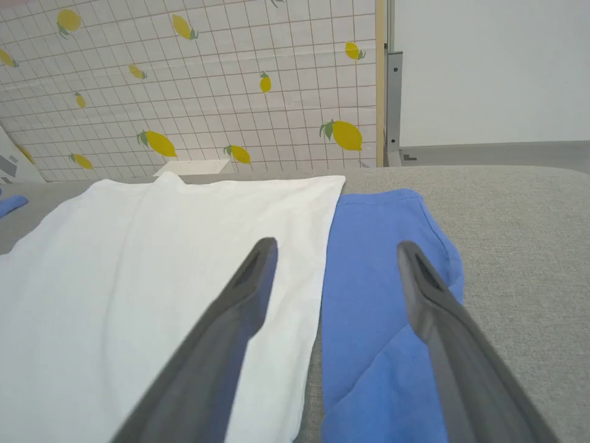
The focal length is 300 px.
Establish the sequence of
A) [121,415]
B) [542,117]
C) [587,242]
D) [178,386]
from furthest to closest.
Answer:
1. [542,117]
2. [587,242]
3. [121,415]
4. [178,386]

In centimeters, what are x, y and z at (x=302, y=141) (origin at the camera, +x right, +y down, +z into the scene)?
(2.2, -23.5, 89.3)

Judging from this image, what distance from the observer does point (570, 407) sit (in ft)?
0.442

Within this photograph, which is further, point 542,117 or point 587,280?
point 542,117

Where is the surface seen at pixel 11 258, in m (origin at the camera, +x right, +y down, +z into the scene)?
(-0.290, 0.038, 0.329)

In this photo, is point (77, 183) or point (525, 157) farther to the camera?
point (525, 157)

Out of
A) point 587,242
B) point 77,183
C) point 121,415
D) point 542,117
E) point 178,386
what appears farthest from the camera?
point 542,117

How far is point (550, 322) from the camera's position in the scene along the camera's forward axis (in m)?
0.171

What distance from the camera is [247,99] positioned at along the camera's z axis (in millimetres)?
850

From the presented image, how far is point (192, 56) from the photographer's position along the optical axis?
0.812 meters

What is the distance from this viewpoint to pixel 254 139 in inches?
36.53

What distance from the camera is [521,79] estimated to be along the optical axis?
80.8 cm

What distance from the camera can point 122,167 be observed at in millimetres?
1116

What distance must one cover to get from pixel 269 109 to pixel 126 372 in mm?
770

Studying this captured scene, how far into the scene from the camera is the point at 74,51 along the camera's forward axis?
2.861ft

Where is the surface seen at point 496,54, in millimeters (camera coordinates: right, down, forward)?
(571, -475, 787)

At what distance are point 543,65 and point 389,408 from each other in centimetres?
105.7

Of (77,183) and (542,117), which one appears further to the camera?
(542,117)

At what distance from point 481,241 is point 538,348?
97 millimetres

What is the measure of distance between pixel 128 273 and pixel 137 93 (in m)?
0.821

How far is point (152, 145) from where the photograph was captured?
3.367 feet

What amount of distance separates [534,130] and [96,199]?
116.0cm

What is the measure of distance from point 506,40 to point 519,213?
0.797 m
